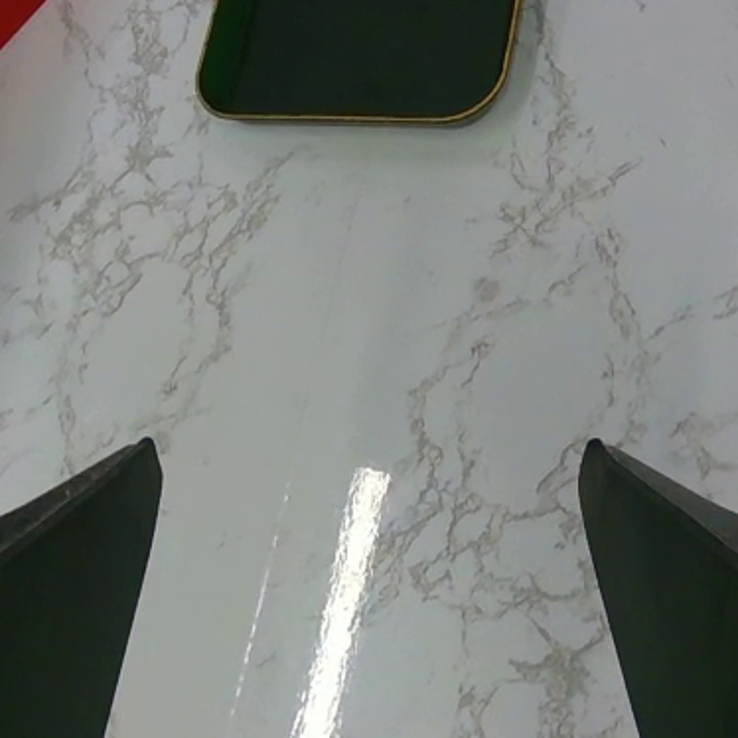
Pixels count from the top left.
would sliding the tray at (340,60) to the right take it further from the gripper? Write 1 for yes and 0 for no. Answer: 0
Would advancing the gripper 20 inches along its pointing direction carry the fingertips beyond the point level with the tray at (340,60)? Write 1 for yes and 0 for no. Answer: 1
